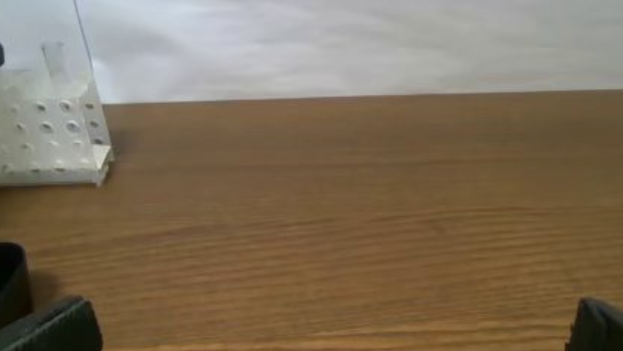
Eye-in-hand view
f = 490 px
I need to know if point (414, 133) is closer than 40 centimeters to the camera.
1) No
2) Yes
1
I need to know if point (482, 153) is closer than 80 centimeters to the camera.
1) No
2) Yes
2
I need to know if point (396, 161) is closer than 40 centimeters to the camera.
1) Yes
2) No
2
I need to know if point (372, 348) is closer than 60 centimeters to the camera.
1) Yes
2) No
1
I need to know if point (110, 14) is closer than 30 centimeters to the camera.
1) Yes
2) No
2
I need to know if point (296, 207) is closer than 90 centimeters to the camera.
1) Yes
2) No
1
